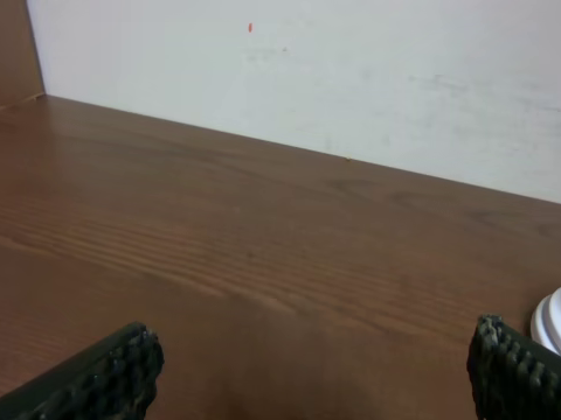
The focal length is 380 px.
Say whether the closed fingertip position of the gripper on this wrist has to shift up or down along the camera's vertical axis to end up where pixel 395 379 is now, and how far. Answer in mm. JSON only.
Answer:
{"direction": "down", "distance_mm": 94}

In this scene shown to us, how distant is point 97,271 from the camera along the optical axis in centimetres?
34.3

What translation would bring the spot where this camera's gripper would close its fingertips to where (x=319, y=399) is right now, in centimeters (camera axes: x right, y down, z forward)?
(1.9, 9.7, 16.4)

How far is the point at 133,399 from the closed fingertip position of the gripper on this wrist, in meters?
0.04

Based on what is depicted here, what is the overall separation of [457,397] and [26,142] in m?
0.58

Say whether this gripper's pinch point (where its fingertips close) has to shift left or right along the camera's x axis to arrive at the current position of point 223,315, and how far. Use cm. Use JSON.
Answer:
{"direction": "left", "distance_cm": 5.3}

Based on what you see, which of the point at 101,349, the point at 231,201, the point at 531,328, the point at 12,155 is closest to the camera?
the point at 101,349

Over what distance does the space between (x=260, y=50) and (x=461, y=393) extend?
502mm

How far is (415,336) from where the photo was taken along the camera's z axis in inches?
12.30

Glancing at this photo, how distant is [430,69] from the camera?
1.698 ft

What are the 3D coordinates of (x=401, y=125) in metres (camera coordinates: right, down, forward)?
(0.186, -0.130, 0.567)

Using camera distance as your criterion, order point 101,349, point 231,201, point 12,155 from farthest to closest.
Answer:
point 12,155 > point 231,201 > point 101,349

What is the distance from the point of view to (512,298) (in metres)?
0.36

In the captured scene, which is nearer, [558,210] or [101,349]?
[101,349]

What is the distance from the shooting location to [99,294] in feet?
1.05

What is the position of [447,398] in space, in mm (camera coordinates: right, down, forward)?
(122, 139, 265)

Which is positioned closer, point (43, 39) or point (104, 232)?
point (104, 232)

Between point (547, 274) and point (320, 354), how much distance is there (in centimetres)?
29.7

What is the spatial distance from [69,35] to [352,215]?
52.6 cm

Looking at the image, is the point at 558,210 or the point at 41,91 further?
the point at 41,91

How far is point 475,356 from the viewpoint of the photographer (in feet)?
0.30

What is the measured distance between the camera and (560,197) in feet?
1.85

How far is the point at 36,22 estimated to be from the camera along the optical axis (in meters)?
0.62

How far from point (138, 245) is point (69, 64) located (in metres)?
0.43

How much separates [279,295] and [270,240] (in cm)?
8.0

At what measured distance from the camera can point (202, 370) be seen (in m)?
0.27

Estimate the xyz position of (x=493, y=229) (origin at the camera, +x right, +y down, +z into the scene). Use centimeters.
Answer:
(28.1, 2.5, 47.3)
